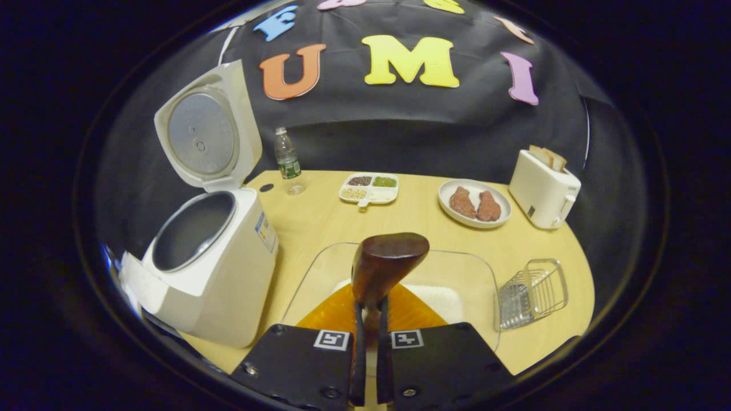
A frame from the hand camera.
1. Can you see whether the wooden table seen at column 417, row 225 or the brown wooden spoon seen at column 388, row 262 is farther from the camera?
the wooden table
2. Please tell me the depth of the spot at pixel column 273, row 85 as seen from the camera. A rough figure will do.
50 cm
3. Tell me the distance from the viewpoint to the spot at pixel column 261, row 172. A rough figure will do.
77 cm
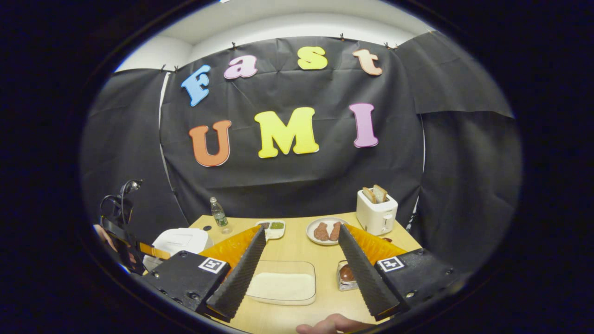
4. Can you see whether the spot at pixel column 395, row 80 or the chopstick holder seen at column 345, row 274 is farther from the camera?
the spot at pixel column 395, row 80
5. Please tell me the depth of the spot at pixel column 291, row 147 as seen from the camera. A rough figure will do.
85 cm
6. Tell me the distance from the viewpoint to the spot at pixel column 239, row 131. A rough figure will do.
80 cm
